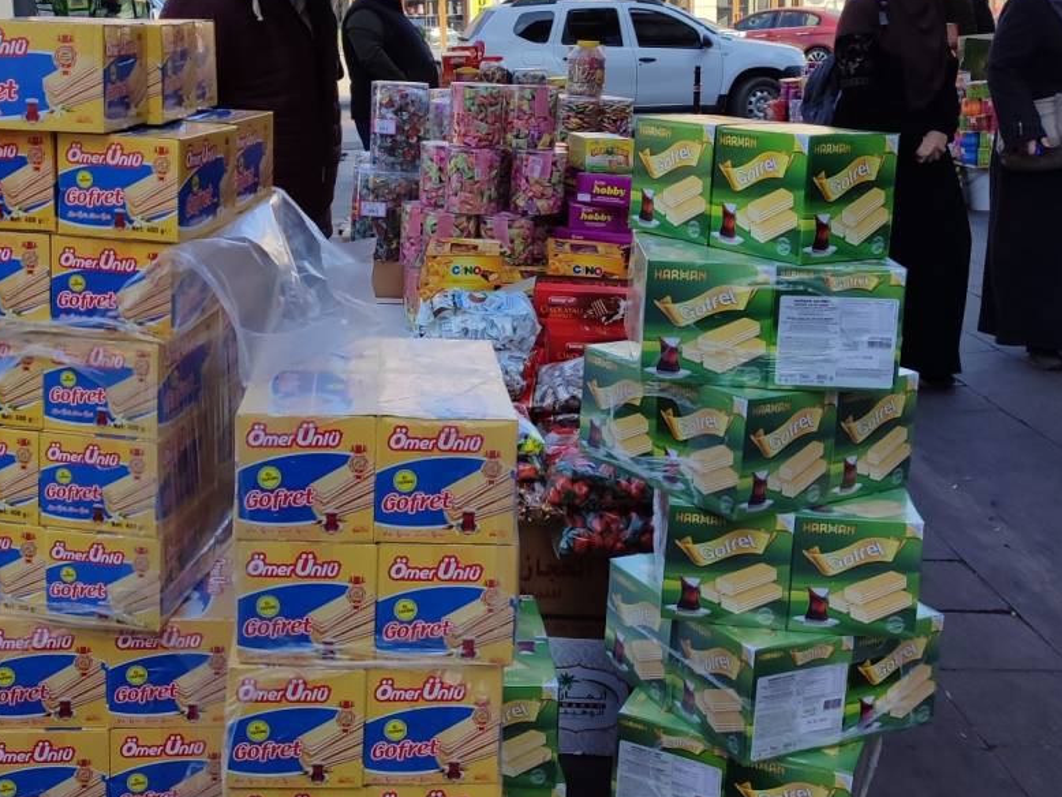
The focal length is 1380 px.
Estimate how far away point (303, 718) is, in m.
2.264
